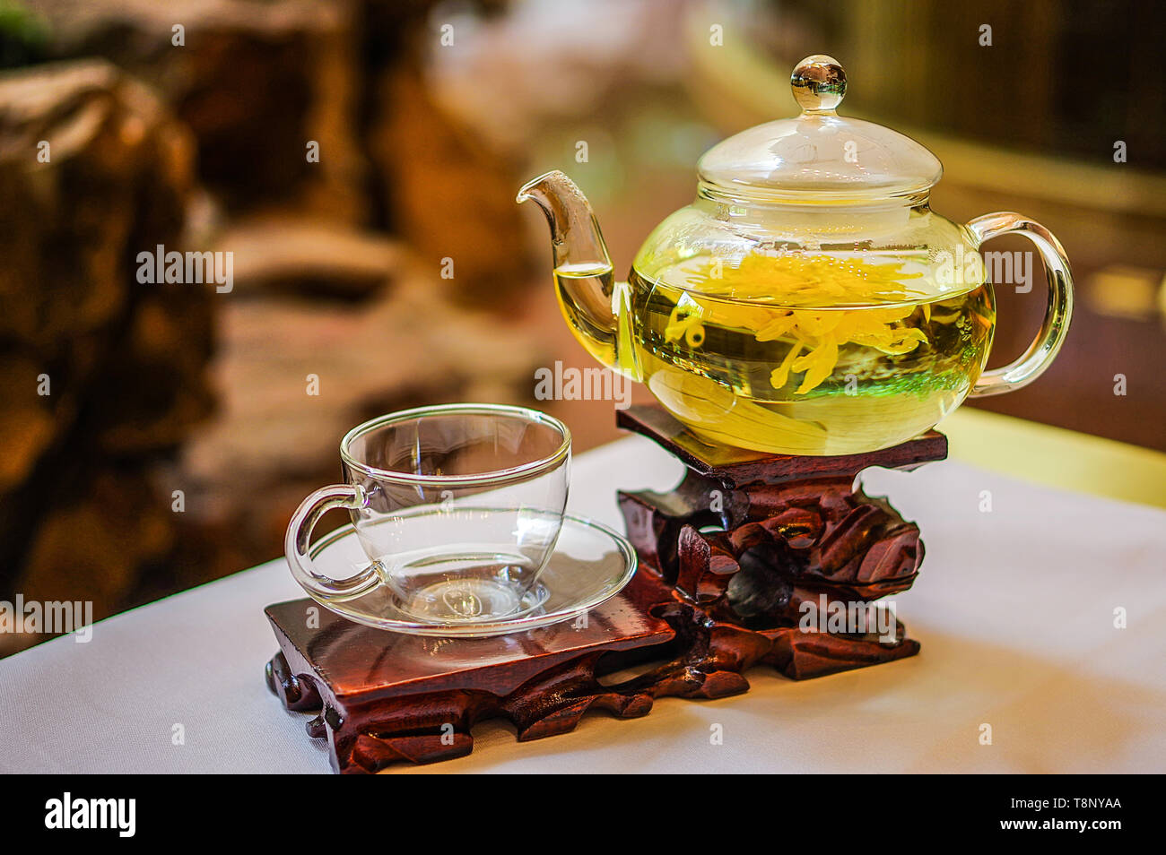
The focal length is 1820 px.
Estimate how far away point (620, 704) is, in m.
0.62
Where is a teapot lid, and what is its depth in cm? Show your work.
Location: (820, 150)
Edge pixels: (706, 151), (939, 161)
Apparent span = sqrt((939 - 706)**2 + (161 - 151)**2) = 233 px
Real span ~ 7.9 cm
Depth = focal length * real span / apparent span = 1820 * 7.9 / 233 = 61.7 cm
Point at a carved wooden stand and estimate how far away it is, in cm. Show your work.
Location: (653, 626)
Edge pixels: (308, 723), (943, 458)
Apparent span = sqrt((943 - 308)**2 + (723 - 458)**2) = 688 px
Real span ~ 24.0 cm
Depth = focal length * real span / apparent span = 1820 * 24.0 / 688 = 63.5 cm
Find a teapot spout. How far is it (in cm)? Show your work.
Location: (583, 272)
Edge pixels: (548, 174), (637, 379)
Apparent span = sqrt((637 - 548)**2 + (379 - 174)**2) = 223 px
Real span ~ 8.2 cm
Depth = focal length * real span / apparent span = 1820 * 8.2 / 223 = 66.9 cm
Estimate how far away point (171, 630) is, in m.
0.68
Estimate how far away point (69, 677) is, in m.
0.64
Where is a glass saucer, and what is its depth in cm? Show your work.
Location: (544, 606)
Edge pixels: (318, 601), (633, 574)
Apparent span = sqrt((633 - 318)**2 + (601 - 574)**2) = 316 px
Real span ~ 11.1 cm
Depth = focal length * real span / apparent span = 1820 * 11.1 / 316 = 63.9 cm
